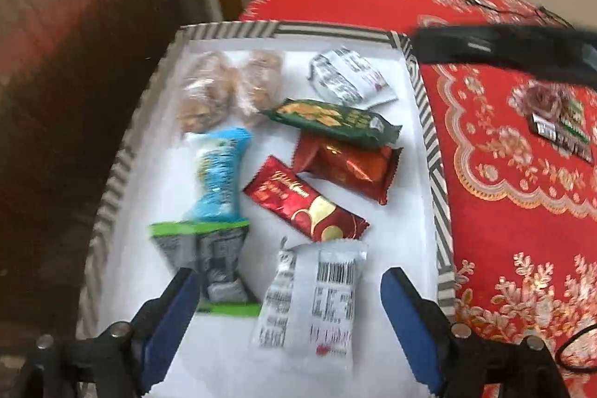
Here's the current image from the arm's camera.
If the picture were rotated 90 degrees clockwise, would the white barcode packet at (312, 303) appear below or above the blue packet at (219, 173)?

Below.

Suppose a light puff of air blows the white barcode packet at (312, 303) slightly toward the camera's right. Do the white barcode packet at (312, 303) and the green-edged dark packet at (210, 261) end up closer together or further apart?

Further apart.

